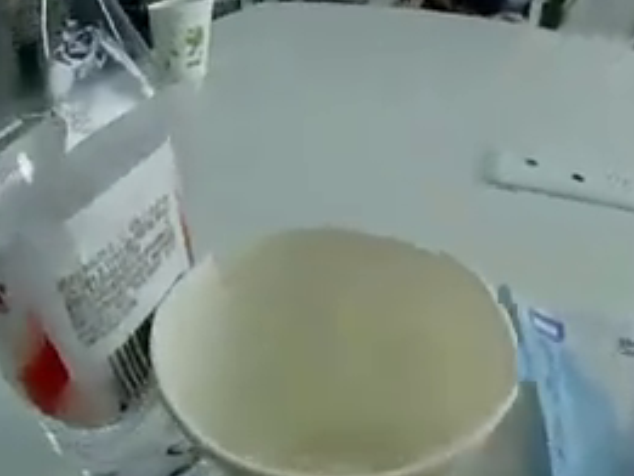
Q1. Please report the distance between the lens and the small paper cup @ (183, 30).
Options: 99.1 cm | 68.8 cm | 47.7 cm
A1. 47.7 cm

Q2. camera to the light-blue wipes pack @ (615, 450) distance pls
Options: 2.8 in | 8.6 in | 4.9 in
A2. 4.9 in

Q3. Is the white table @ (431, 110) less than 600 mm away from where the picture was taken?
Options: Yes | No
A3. Yes

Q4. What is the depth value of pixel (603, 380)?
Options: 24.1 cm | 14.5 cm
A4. 14.5 cm

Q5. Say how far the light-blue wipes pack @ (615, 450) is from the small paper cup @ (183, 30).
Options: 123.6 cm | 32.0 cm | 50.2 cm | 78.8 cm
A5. 50.2 cm

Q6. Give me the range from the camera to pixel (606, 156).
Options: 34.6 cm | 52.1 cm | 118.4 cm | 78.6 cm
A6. 34.6 cm

